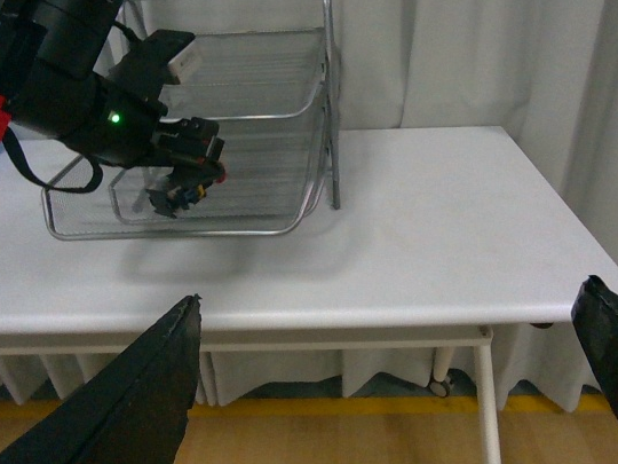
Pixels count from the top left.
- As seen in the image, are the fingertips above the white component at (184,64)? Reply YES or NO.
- NO.
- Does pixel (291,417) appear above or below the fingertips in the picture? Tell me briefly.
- In the picture, pixel (291,417) is below the fingertips.
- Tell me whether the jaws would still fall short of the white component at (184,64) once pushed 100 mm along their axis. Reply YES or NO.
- YES
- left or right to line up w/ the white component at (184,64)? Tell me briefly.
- For alignment with the white component at (184,64), the direction of travel is left.
